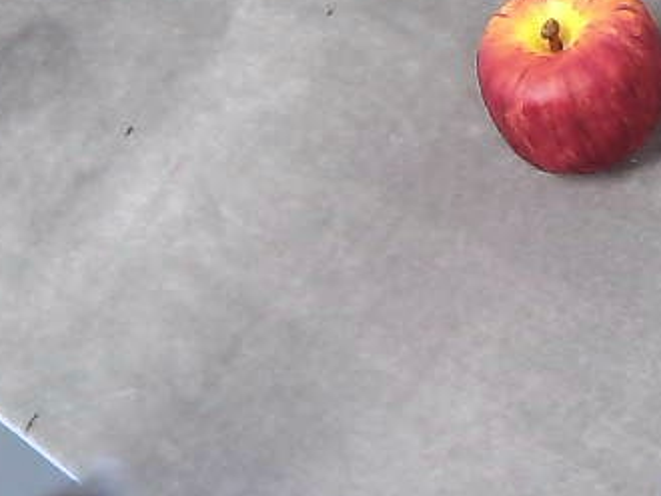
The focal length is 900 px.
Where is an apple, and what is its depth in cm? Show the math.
Location: (571, 63)
Edge pixels: (495, 124), (653, 22)
Size in the image = sqrt((653 - 495)**2 + (124 - 22)**2) = 188 px
Real size ~ 6.6 cm
Depth = focal length * real size / size in the image = 900 * 6.6 / 188 = 31.6 cm
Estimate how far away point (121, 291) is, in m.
0.434
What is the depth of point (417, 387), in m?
0.364
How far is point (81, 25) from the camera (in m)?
0.518
